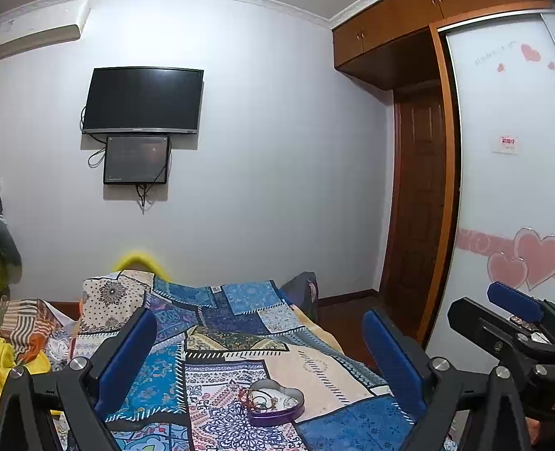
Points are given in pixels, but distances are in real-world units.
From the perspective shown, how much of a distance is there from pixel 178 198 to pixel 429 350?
1.731 meters

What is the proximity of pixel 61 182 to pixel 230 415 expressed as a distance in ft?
5.174

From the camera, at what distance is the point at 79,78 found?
1.046m

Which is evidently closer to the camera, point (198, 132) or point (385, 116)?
point (198, 132)

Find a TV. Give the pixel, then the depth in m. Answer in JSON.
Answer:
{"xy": [143, 99], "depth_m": 1.218}

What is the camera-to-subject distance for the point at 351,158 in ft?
6.577

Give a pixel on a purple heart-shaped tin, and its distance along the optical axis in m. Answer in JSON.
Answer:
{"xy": [277, 403], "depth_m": 0.354}

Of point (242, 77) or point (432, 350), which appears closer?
point (432, 350)

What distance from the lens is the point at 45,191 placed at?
1069 millimetres

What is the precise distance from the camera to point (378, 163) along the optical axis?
215.1 cm

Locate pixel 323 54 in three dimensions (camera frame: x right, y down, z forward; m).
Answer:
(0.406, -1.434, 1.762)

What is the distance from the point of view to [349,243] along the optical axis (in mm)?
2121

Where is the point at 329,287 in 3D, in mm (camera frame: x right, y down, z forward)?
(444, 521, 2099)

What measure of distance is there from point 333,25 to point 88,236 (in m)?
2.527

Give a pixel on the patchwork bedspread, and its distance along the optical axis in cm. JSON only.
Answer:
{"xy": [242, 336], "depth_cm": 56.4}

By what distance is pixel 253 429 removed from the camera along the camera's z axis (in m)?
0.303

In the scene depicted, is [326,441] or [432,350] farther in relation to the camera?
[432,350]

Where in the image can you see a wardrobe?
[516,178]

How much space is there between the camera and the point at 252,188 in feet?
5.488

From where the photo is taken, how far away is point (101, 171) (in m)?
1.236

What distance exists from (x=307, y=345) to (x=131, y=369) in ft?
2.227
